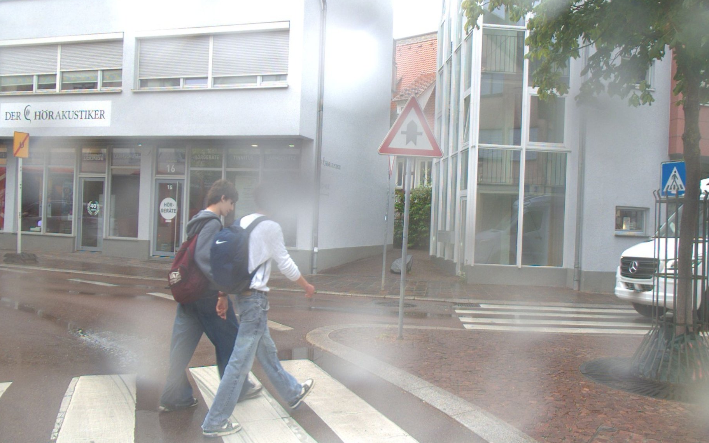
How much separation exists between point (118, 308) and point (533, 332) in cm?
631

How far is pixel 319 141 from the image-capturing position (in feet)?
55.4

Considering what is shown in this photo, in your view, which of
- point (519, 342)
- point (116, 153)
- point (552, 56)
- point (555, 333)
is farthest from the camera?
point (116, 153)

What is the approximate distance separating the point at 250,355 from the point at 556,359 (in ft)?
12.9

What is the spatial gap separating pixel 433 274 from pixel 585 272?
162 inches

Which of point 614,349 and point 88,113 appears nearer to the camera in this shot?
point 614,349

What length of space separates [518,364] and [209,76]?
12520mm

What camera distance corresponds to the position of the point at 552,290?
53.0ft

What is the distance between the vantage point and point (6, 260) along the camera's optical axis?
16.5 m

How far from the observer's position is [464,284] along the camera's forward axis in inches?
626

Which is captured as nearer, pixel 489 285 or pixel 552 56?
pixel 552 56

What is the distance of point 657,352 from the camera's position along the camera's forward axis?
20.2 feet

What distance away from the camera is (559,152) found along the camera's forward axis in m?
17.2

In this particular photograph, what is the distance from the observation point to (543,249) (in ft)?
68.1

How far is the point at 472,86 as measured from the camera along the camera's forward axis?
16.2 metres

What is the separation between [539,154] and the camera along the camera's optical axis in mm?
19085

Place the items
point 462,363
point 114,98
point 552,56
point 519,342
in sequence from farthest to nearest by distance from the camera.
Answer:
point 114,98 > point 519,342 > point 552,56 > point 462,363

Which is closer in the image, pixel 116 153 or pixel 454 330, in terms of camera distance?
pixel 454 330

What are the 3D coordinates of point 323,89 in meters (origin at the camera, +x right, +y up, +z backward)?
(-0.83, 3.36, -16.71)

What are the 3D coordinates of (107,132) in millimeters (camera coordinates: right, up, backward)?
(-6878, 2356, -17609)

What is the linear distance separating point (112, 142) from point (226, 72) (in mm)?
4278

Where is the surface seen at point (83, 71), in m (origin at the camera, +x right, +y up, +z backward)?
(-7.77, 4.10, -18.13)

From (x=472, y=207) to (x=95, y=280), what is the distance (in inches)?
362
